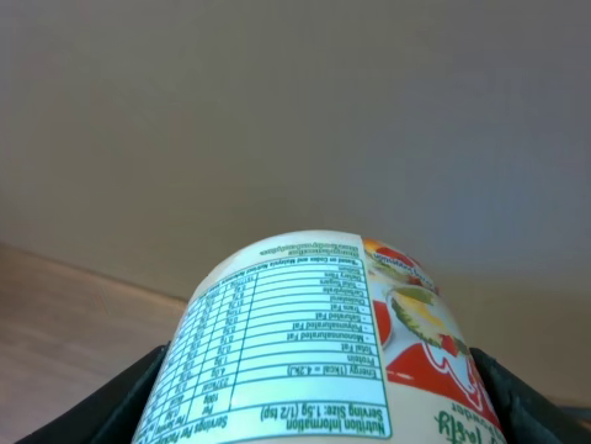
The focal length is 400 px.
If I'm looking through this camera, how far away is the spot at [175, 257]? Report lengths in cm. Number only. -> 40.7
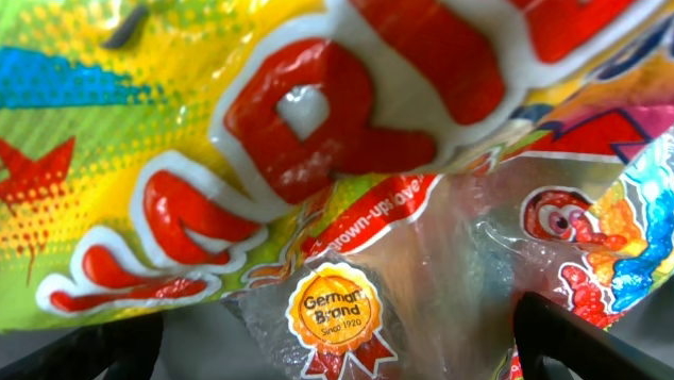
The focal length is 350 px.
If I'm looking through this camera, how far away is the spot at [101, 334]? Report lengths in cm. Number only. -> 7.1
